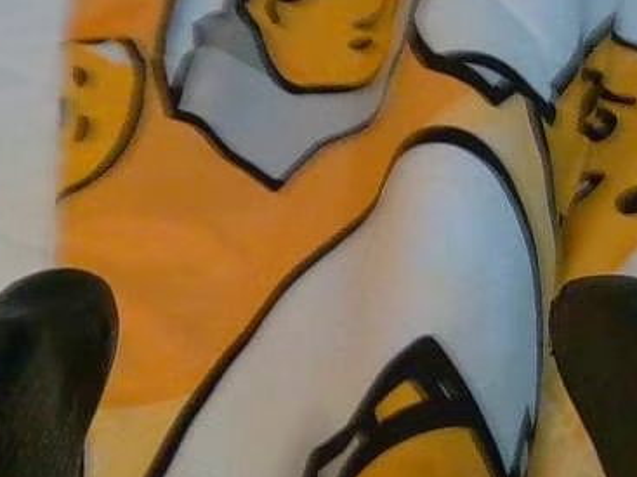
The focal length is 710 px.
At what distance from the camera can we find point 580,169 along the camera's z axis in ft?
0.816

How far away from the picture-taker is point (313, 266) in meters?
0.226

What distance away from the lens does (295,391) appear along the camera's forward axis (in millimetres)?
189

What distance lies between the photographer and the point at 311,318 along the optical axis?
20.6 cm

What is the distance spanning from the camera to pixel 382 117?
10.19 inches

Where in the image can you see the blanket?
[417,215]

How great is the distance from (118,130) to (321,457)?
0.620 ft

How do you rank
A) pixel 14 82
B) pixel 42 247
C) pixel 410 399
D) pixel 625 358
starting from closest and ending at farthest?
pixel 625 358 → pixel 410 399 → pixel 42 247 → pixel 14 82

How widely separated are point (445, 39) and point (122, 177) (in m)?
0.137

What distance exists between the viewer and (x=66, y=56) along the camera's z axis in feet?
1.173

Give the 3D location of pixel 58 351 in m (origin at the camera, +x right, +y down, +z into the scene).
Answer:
(-0.030, 0.013, 0.080)

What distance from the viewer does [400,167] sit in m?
0.204

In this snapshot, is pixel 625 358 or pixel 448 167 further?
pixel 448 167

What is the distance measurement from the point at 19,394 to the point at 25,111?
306mm

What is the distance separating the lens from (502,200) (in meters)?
0.183

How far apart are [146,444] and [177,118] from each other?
0.481 ft

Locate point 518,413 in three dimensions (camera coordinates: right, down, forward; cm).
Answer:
(4.4, 3.9, 15.6)

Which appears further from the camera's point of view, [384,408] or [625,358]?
[384,408]
